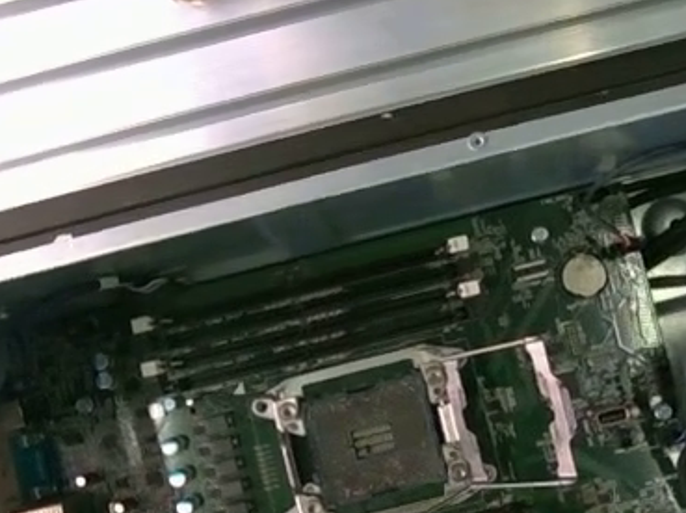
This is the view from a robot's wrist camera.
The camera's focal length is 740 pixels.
**Question:** How far away from the viewer does the open socket seen at (372, 441) sit?
A) 71 cm
B) 34 cm
C) 151 cm
D) 321 cm
**Answer:** B

**Question:** From this vantage point, how far off is the point at (34, 136)?
A) 21 cm
B) 39 cm
C) 137 cm
D) 73 cm
**Answer:** B

**Question:** How far apart, point to point, are the open socket seen at (372, 441) and the point at (374, 393)?
A) 2 cm
B) 1 cm
**Answer:** A

**Question:** Along the viewing direction, how far away is the point at (274, 242)?
A) 53 cm
B) 90 cm
C) 31 cm
D) 152 cm
**Answer:** C

**Question:** Estimate how far from the lens the point at (168, 372) is.
A) 34 cm
B) 50 cm
C) 23 cm
**Answer:** A

